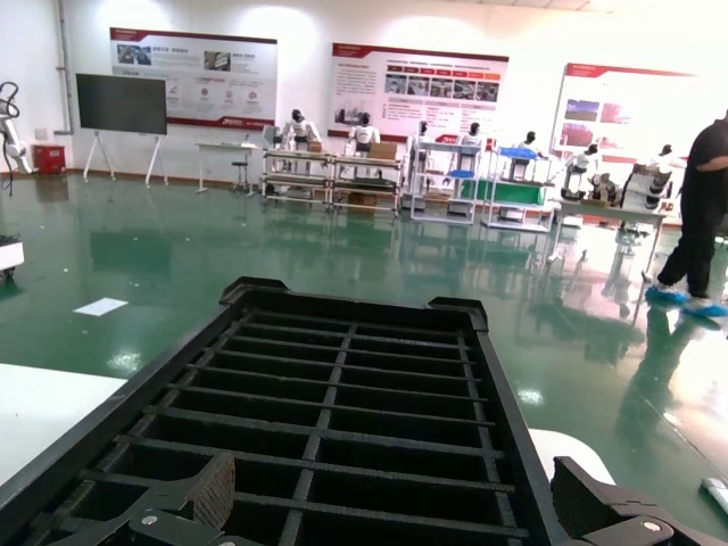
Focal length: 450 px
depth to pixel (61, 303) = 262 cm.
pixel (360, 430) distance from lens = 39 cm.
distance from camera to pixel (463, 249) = 489 cm.
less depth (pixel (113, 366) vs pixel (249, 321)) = Pixel (249, 321).
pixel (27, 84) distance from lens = 608 cm.
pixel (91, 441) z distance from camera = 31 cm.
